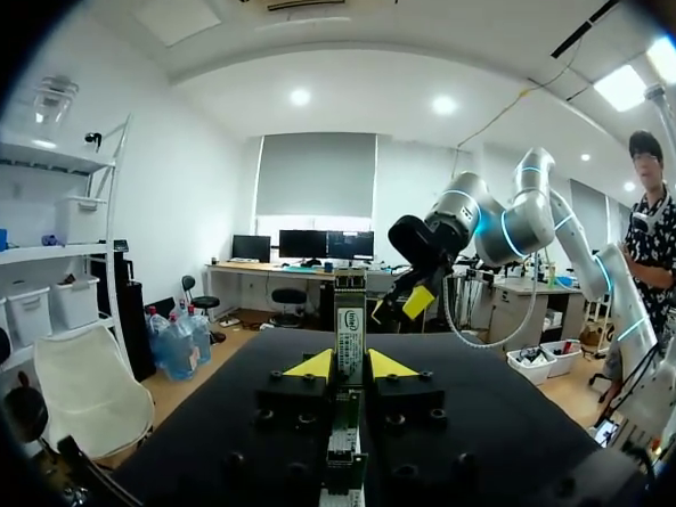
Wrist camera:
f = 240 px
Input: Of point (338, 426) and the module at pixel (350, 325), which is a longer way from the camera? Reply in plain English.
Output: Of point (338, 426) and the module at pixel (350, 325), the more remote from the camera is point (338, 426).
Input: Of point (351, 199) and point (176, 304), which is a longer way from the camera? Reply in plain English.
Output: Of point (351, 199) and point (176, 304), the more remote from the camera is point (351, 199).
Input: Of point (417, 89) and point (428, 72), which is a longer way from the camera? Reply in plain English.
Output: Of point (417, 89) and point (428, 72), the more remote from the camera is point (417, 89).
Input: Of point (456, 88) and point (465, 389), which is a longer way from the camera? Reply in plain English.
Output: Of point (456, 88) and point (465, 389), the more remote from the camera is point (456, 88).
Input: The module at pixel (350, 325) is how far from point (465, 389)? Reply in plain English.
Output: The distance separating point (465, 389) and the module at pixel (350, 325) is roughly 0.44 m.
Input: I want to know how far point (456, 88) is from point (351, 199). Reply in plain English.
Output: The direct distance between point (456, 88) and point (351, 199) works out to 1.91 m.
Input: distance from point (176, 304) to point (338, 426)? Reply in plain English.
Output: The distance from point (176, 304) to point (338, 426) is 2.55 m.
Input: Point (428, 72) to point (417, 89), how far? Reply in plain English.
Output: Point (417, 89) lies at a distance from point (428, 72) of about 0.30 m.
